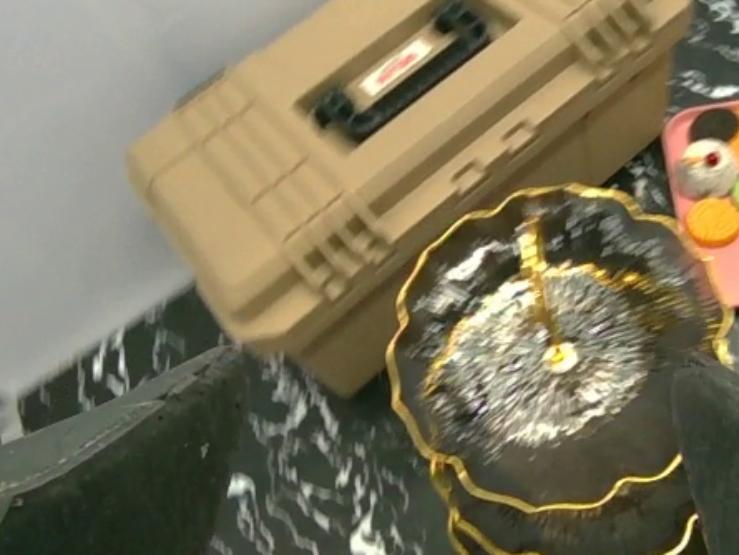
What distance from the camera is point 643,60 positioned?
0.534m

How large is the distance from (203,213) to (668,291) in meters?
0.338

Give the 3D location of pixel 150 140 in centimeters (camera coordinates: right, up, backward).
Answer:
(-17.1, 10.9, -59.7)

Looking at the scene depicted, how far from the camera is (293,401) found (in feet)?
2.255

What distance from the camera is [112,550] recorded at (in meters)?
0.100

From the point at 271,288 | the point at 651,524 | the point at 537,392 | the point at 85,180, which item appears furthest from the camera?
the point at 85,180

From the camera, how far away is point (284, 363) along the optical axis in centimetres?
71.0

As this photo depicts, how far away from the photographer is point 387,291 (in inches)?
22.14

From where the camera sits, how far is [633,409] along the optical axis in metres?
0.317

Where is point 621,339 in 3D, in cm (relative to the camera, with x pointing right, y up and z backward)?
(12.1, -3.0, -33.2)

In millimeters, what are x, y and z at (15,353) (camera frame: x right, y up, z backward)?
(-363, -79, -800)

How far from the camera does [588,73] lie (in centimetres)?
51.6

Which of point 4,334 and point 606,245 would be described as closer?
point 606,245

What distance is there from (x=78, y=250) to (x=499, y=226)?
50.3 centimetres

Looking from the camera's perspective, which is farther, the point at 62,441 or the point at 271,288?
the point at 271,288

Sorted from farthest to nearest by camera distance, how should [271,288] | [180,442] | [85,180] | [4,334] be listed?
[4,334] > [85,180] > [271,288] > [180,442]

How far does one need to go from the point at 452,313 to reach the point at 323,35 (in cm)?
31.3

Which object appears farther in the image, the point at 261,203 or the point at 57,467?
the point at 261,203

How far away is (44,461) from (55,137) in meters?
0.631

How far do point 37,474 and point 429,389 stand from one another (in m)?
0.290

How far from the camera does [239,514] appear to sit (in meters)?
0.653

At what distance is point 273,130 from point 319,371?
0.194 metres

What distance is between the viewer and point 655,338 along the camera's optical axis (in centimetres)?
32.0
